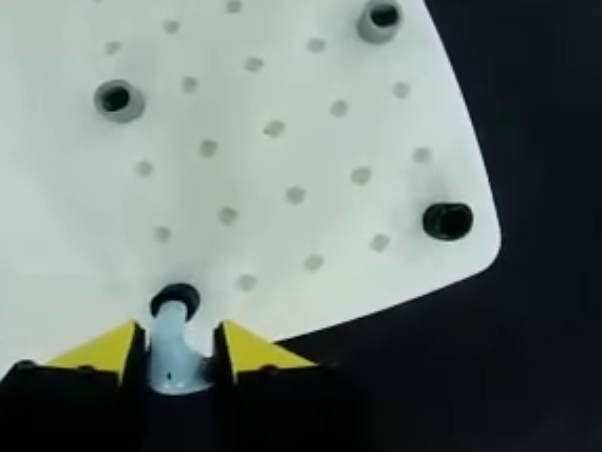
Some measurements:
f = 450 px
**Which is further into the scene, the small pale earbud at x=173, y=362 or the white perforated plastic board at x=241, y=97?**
The white perforated plastic board

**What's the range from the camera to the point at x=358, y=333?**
5.3 inches

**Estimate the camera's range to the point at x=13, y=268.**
4.8 inches

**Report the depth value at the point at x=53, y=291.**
4.8 inches

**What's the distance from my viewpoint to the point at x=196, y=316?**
5.0 inches

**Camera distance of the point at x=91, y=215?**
4.8 inches

